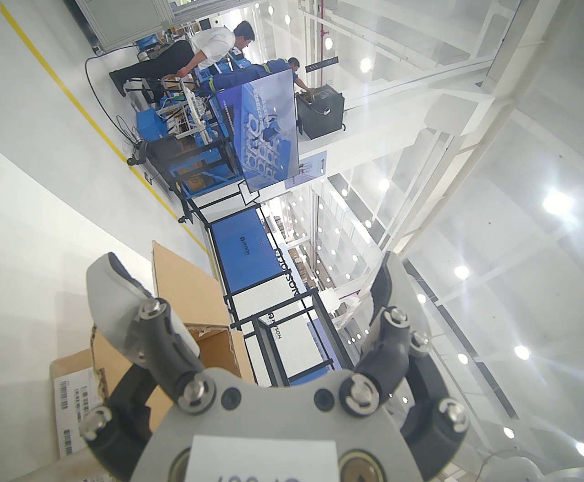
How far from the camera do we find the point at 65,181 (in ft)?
4.003

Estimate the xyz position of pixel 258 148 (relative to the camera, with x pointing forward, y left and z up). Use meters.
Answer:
(2.680, 0.255, 1.195)

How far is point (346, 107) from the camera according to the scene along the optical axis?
3.889 meters

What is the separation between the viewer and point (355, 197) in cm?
716.0

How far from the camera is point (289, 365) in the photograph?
116.94 inches

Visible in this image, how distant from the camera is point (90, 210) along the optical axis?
4.445ft

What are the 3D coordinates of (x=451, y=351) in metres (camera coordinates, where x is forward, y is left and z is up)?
(7.449, -6.163, -3.809)

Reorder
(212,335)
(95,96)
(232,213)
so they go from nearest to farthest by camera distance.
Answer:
1. (212,335)
2. (95,96)
3. (232,213)

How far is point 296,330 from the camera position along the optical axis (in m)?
3.174

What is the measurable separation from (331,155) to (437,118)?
237.6 centimetres

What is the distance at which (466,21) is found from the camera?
4168 millimetres

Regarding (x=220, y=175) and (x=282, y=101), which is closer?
(x=282, y=101)

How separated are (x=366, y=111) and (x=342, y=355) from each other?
4.350 metres

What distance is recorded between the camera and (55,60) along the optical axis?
4.654 ft

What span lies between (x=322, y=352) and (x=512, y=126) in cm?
624.0

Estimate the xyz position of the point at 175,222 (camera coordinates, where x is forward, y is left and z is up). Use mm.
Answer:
(2773, 1320, 281)

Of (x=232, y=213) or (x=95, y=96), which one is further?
(x=232, y=213)

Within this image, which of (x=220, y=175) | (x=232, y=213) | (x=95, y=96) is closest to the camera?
(x=95, y=96)

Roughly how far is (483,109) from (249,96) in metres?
4.446

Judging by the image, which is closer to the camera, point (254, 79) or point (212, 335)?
point (212, 335)

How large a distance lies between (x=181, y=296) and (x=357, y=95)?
4865mm

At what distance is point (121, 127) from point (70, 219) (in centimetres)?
253.8

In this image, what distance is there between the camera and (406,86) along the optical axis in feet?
13.298
